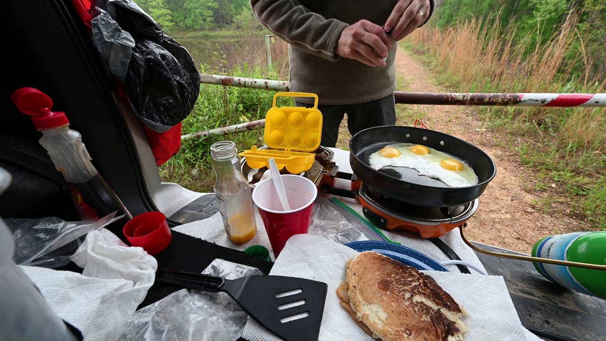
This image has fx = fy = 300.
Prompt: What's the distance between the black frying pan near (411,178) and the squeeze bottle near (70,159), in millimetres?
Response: Roughly 504 mm

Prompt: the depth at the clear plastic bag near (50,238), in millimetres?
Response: Roughly 367 mm

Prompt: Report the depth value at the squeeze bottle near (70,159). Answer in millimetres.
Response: Roughly 383 mm

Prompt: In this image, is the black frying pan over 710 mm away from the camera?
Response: No

